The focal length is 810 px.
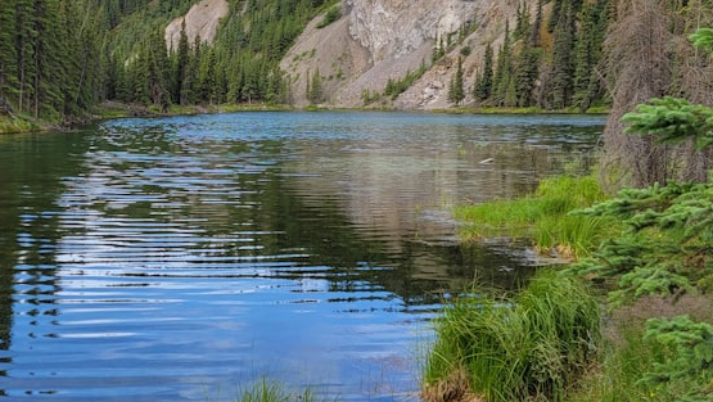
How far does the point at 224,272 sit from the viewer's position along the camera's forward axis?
17.5 metres

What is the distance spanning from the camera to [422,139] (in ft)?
245

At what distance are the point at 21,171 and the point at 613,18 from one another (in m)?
28.0

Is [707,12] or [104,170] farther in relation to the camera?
[104,170]

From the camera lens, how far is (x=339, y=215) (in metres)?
26.6

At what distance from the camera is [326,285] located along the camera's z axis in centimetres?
1660

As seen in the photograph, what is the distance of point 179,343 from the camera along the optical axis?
12.1 m

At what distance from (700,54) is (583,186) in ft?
19.2

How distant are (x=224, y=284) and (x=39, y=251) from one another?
18.9ft

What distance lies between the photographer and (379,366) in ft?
37.3

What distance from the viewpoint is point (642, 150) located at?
68.0ft

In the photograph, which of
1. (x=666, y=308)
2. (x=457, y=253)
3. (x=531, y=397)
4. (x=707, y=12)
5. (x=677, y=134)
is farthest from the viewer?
(x=707, y=12)

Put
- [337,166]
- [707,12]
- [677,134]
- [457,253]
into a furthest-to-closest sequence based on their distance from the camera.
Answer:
1. [337,166]
2. [707,12]
3. [457,253]
4. [677,134]

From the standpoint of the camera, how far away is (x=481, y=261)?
1888 cm

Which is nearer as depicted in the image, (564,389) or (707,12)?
(564,389)

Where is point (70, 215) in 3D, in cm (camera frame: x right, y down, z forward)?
(-923, 46, 2524)

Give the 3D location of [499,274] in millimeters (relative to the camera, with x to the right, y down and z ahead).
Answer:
(2953, 1531, 17358)

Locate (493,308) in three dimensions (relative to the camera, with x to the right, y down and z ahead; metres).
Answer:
(1.79, 1.42, 10.91)

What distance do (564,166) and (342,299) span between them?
28.9 meters

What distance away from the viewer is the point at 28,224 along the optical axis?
909 inches

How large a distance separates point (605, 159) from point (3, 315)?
1635 cm

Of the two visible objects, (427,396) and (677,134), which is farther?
(427,396)

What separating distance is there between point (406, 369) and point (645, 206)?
7074 millimetres
